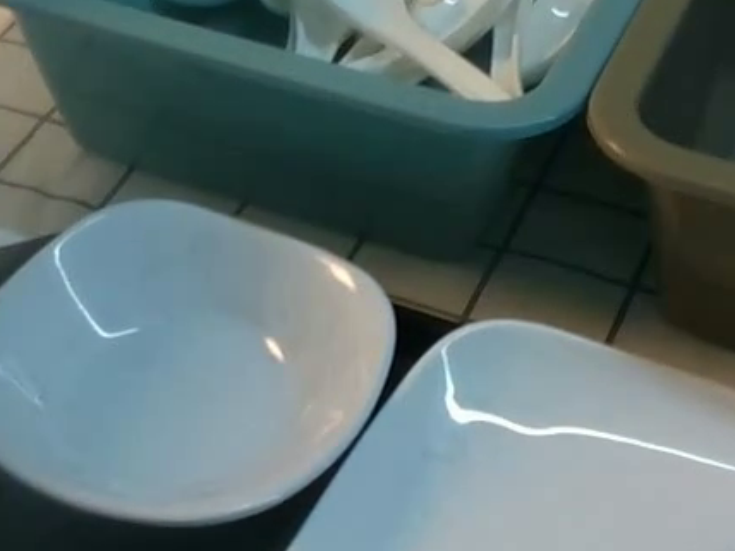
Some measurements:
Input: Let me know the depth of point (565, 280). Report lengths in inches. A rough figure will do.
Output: 22 in
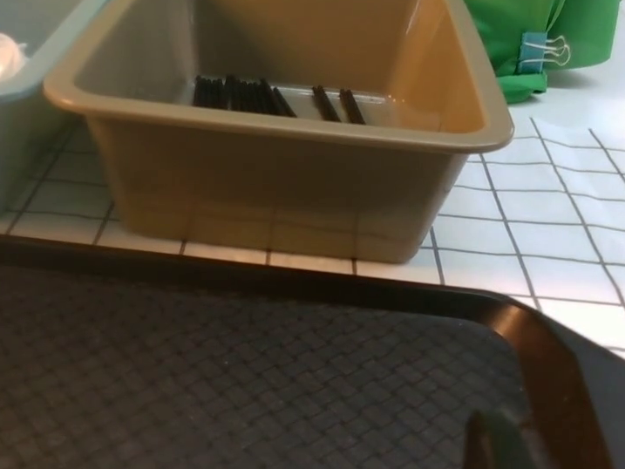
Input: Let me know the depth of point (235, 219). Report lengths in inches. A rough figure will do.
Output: 17 in
